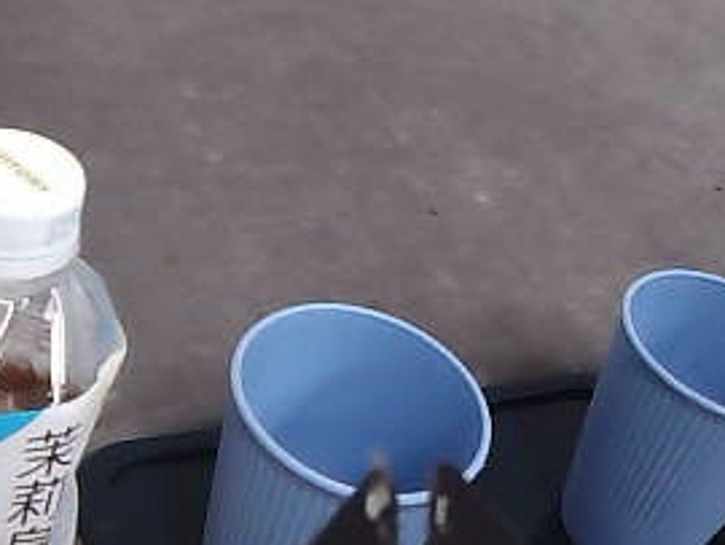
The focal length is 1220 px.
distance from camera to point (476, 194)?

Somewhere near 0.709 meters.

how far between point (417, 68) and point (696, 479)

That's roughly 0.422 meters.

Seen from the camera, which is farther off, point (514, 55) or point (1, 535)?

That's point (514, 55).

Compute the depth difference, point (406, 44) minus point (696, 479).

About 0.378 meters further away.

